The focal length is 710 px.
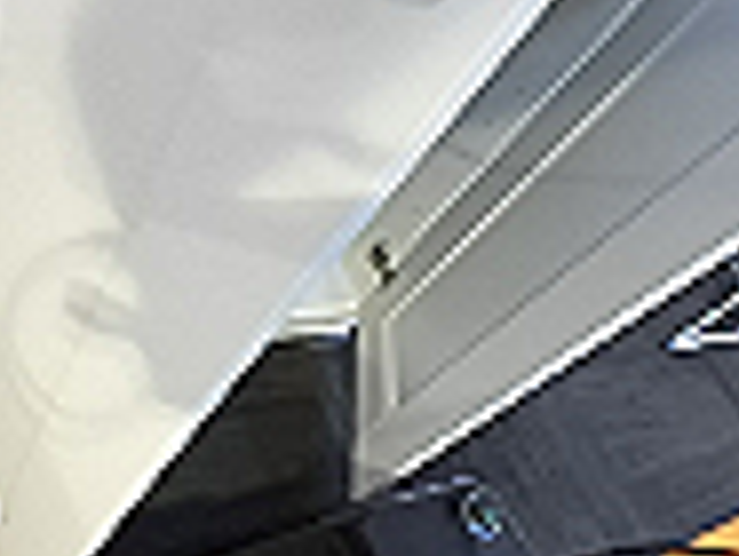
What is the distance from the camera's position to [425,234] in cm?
123.9

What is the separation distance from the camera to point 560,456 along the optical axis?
4.843ft

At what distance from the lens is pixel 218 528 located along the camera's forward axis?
1023mm

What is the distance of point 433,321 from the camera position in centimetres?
112.9

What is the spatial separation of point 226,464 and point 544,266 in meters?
0.56

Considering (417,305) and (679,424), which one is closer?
(417,305)

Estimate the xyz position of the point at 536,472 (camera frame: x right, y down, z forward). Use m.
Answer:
(0.324, 0.383, 1.416)

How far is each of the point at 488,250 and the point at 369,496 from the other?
17.78 inches

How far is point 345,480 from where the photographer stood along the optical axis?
1.20 metres

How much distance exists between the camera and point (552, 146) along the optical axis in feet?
3.28

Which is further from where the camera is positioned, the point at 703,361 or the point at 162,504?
the point at 703,361

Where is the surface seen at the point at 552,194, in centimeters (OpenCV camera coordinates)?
(23.3, -10.6, 96.1)

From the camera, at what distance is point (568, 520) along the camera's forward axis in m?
1.38

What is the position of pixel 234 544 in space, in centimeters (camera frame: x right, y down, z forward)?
(-20.1, 39.7, 102.2)

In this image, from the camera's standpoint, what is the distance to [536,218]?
976 millimetres

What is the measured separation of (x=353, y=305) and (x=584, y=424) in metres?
0.59

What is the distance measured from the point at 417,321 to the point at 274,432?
303 mm

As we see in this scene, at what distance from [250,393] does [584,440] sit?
2.464 feet

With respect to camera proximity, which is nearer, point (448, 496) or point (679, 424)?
point (448, 496)

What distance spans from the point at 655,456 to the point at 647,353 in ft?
1.05

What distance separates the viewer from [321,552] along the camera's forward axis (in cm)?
84.3

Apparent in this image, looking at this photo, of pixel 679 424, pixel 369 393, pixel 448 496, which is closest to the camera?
pixel 448 496

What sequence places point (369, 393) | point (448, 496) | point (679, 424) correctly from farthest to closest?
point (679, 424), point (369, 393), point (448, 496)
